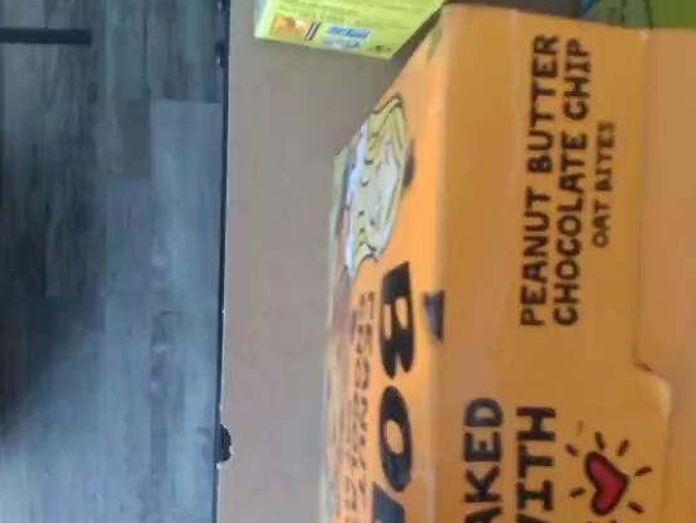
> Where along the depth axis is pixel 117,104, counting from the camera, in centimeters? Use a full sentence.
The depth of pixel 117,104 is 95.6 cm.
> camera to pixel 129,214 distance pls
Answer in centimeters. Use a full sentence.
The estimated depth of pixel 129,214 from the camera is 95.3 cm.
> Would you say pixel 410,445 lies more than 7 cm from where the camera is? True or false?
True
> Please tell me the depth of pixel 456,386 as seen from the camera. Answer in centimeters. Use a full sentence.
Pixel 456,386 appears at a camera distance of 12.1 cm.
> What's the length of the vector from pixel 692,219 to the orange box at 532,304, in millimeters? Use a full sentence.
The estimated distance from the orange box at 532,304 to pixel 692,219 is 31 mm.
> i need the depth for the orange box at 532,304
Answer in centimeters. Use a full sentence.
The range from the camera to the orange box at 532,304 is 12.3 cm.
